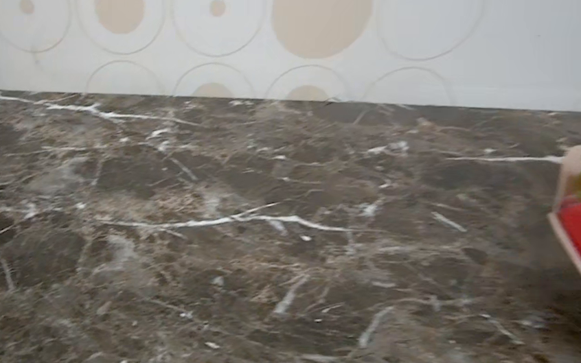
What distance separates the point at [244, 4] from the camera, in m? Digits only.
0.51
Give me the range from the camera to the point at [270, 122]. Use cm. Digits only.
52
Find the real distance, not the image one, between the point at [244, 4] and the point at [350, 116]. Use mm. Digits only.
164
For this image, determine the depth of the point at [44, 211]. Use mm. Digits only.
358
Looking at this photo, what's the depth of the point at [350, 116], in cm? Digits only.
54
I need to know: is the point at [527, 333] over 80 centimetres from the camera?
Nope.
